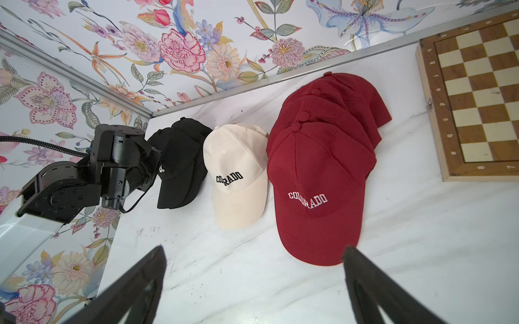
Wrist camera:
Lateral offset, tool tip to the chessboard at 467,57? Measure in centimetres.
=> Right by 33.7 cm.
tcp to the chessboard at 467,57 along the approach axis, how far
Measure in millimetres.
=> ~260 mm.
